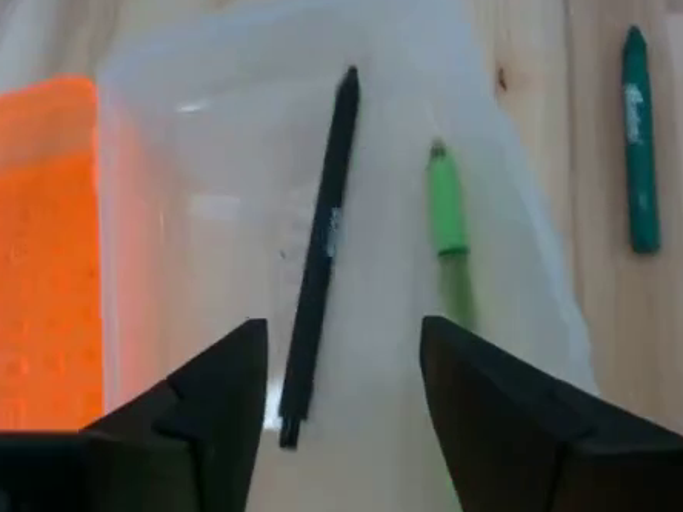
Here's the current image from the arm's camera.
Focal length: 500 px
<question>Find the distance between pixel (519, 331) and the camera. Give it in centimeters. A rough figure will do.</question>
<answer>Roughly 17 centimeters</answer>
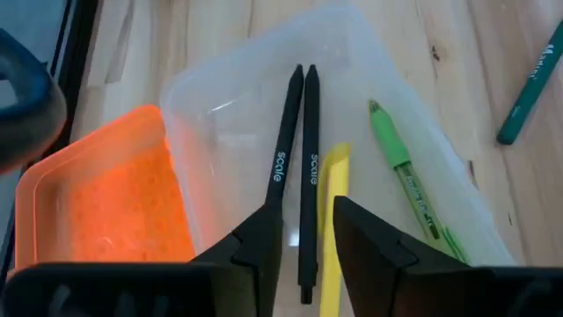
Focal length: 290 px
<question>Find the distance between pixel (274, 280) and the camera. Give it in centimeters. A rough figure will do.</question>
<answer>Roughly 8 centimeters</answer>
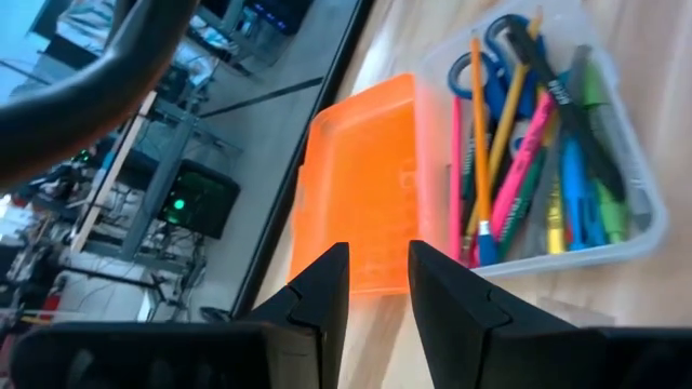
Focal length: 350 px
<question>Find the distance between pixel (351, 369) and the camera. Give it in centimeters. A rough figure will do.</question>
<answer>Roughly 30 centimeters</answer>
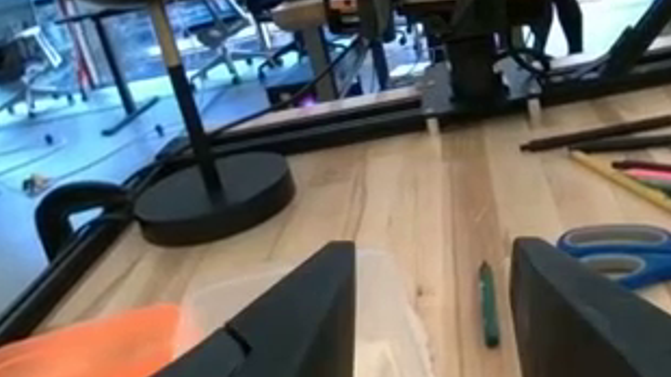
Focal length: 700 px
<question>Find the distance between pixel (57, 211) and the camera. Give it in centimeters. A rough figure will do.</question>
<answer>Roughly 72 centimeters</answer>
